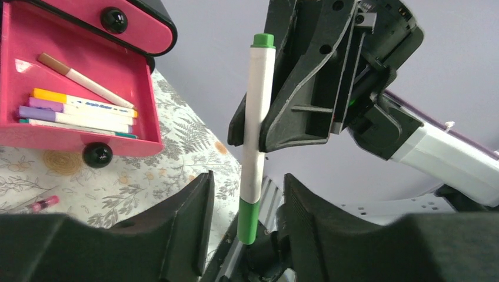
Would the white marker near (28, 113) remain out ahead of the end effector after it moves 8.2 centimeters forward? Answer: Yes
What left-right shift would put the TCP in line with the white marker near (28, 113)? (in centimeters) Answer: 22.2 centimeters to the left
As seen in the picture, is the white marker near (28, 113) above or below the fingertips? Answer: Above
